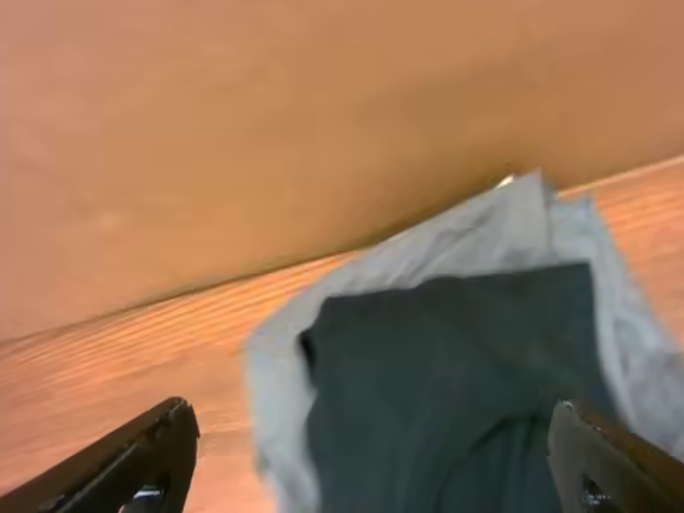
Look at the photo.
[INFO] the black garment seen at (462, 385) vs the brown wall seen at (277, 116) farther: The brown wall.
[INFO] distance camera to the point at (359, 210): 17.6 inches.
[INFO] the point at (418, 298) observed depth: 12.4 inches.
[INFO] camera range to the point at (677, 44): 12.7 inches.
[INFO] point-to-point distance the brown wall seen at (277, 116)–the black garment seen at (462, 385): 8.8 inches.
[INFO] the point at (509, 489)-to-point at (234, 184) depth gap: 5.6 inches.
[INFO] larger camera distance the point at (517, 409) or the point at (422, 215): The point at (422, 215).
